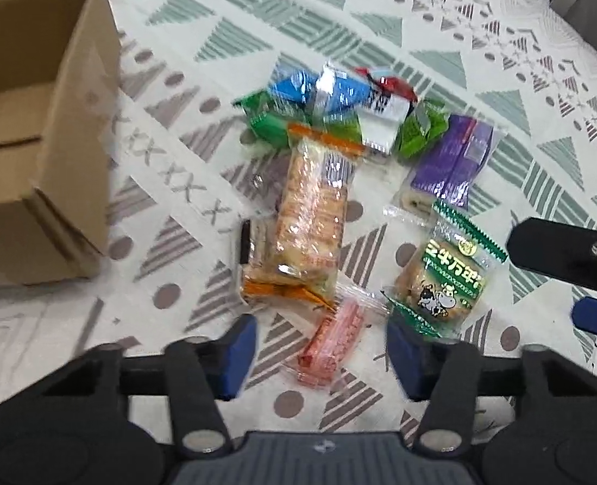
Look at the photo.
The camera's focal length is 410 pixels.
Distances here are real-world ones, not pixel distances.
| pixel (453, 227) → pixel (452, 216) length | 8 millimeters |
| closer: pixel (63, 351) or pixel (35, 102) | pixel (63, 351) |
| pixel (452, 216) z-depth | 251 millimeters |
